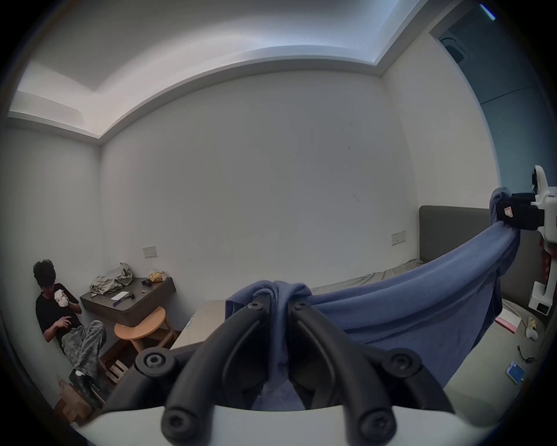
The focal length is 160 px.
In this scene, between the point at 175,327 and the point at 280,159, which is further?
the point at 175,327

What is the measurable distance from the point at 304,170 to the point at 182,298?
150.7cm

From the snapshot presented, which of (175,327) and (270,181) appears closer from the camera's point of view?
(270,181)

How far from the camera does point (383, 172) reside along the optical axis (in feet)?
3.696

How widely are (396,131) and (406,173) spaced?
39.7 centimetres

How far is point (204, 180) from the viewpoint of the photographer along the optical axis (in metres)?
1.133

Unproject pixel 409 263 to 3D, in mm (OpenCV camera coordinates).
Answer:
(1183, 360, 1157)

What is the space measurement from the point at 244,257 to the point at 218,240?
0.766 feet

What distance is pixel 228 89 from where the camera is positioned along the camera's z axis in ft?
3.453

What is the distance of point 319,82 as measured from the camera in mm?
1045

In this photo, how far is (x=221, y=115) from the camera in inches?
42.50

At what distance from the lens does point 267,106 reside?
1073mm

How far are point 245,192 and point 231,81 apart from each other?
3.364ft

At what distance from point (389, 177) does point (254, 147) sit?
3.614 ft

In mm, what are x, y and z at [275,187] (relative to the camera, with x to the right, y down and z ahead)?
(-24, -253, 1141)

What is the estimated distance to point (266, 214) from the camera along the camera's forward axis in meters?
1.160

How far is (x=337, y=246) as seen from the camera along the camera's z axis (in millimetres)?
1186

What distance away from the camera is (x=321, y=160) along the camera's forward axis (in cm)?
112.1

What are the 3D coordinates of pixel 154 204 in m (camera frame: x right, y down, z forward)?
(-1.062, -0.161, 1.150)

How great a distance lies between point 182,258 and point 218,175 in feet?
2.429
